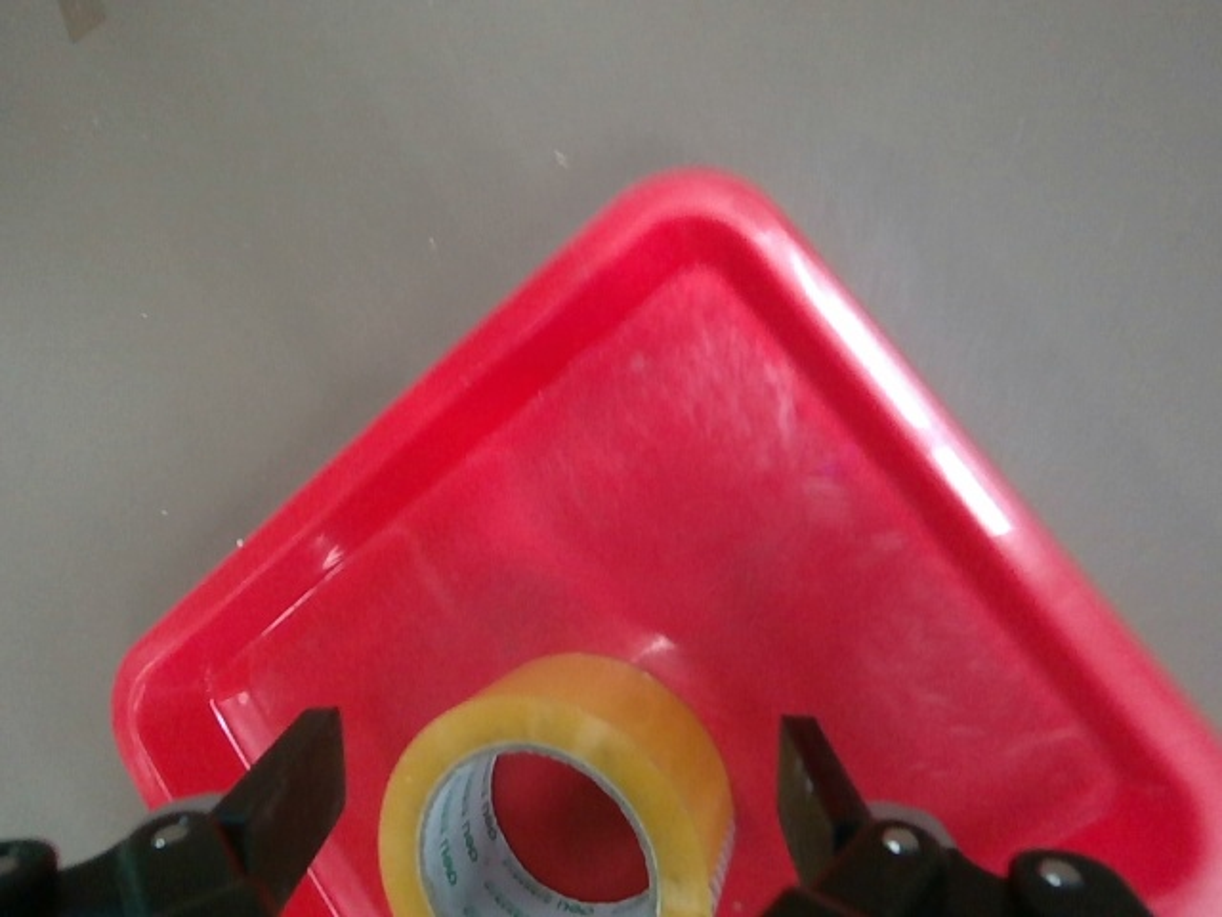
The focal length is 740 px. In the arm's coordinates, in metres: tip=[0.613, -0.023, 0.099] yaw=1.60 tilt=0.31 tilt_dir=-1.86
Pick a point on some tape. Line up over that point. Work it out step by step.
Tape: pixel (571, 753)
Spot straight below the gripper: (669, 622)
Offset right in the image ≈ -0.014 m
Offset up in the image ≈ -0.023 m
Image right, in the arm's axes = (cos(yaw), sin(yaw)) = (cos(1.60), sin(1.60)) = (-0.029, 1.000)
Image up, in the arm's axes = (-sin(yaw), cos(yaw)) = (-1.000, -0.029)
Move = offset right × image right + offset up × image up = -0.014 × (-0.029, 1.000) + (-0.023) × (-1.000, -0.029) = (0.023, -0.013) m
Goal = tip + move = (0.613, -0.023) + (0.023, -0.013) = (0.636, -0.036) m
Length of the move = √(0.023² + (-0.013)²) = 0.026 m
Lined up before moving (within 0.02 m)? 0.026 ≥ 0.02, so no
